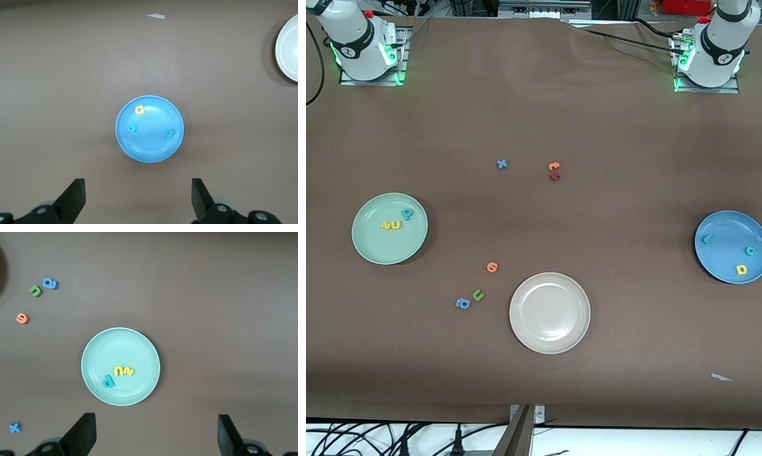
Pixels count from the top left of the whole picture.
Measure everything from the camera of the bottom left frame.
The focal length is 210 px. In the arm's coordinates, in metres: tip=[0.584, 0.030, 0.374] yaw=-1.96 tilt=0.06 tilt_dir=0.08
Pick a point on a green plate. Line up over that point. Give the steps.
Green plate: at (120, 344)
Where the gripper would land: (171, 357)
Error right in the picture ≈ -0.128 m
Error up in the picture ≈ 0.035 m
Picture right, in the arm's axes = (cos(yaw), sin(yaw)) = (cos(-1.96), sin(-1.96)) = (-0.379, -0.925)
Picture up, in the arm's axes = (-sin(yaw), cos(yaw)) = (0.925, -0.379)
Move = error right × picture right + error up × picture up = -0.128 × (-0.379, -0.925) + 0.035 × (0.925, -0.379) = (0.081, 0.105) m
New position = tip + move = (0.584, 0.030) + (0.081, 0.105) = (0.665, 0.135) m
Length of the move = √(0.081² + 0.105²) = 0.133 m
Lined up before moving (within 0.02 m)? 0.133 ≥ 0.02, so no
